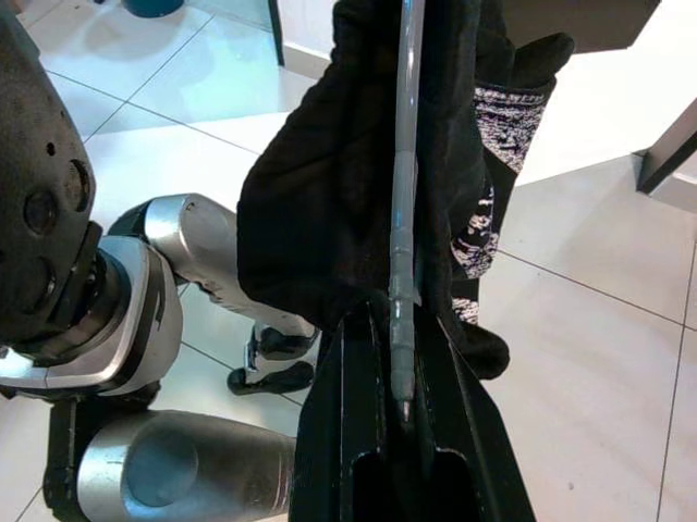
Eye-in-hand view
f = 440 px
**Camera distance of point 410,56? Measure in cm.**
9.0 centimetres

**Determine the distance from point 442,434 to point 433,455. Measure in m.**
0.003 metres

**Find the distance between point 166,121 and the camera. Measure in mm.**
1073 millimetres

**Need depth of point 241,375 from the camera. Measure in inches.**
34.1 inches

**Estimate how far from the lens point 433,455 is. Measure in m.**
0.064 metres

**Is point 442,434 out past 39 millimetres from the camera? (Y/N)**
Y

